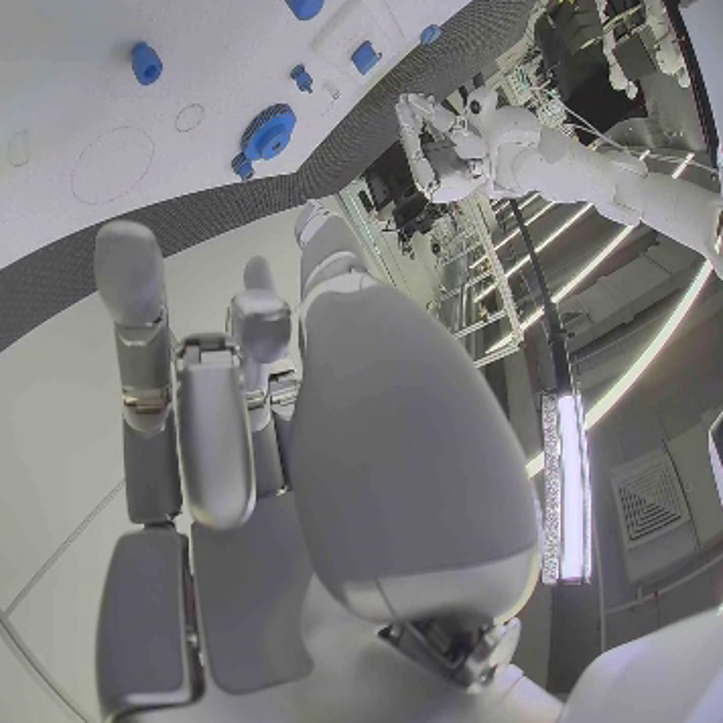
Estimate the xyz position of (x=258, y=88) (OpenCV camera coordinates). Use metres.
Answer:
(-0.083, -0.184, 0.173)

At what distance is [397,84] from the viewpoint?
33.9 cm

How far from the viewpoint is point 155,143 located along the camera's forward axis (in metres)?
0.14

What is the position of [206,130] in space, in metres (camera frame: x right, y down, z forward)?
(-0.128, -0.154, 0.172)

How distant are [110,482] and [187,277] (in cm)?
77.7

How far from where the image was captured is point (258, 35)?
122mm

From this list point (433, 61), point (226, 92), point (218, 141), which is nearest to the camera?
point (226, 92)

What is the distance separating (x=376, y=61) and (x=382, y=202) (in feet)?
6.31

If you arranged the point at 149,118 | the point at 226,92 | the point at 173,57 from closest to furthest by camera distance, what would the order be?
the point at 173,57 → the point at 149,118 → the point at 226,92

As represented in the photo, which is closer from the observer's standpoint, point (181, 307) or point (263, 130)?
point (263, 130)

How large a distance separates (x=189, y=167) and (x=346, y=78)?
189 mm

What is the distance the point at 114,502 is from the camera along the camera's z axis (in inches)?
31.51

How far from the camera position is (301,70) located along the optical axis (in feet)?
0.60

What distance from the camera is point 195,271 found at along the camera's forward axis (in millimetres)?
944

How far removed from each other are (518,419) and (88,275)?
292.0 cm

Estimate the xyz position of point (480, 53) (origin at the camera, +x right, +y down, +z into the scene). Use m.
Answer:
(0.253, -0.473, 0.377)

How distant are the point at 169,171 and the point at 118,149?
0.07 metres

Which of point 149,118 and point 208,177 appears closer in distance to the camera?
point 149,118

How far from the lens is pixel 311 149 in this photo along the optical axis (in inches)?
14.51

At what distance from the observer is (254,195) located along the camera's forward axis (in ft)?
1.29

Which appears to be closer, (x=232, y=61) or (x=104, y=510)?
(x=232, y=61)

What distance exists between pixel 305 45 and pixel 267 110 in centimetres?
6.6

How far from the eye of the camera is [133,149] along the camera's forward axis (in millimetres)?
126
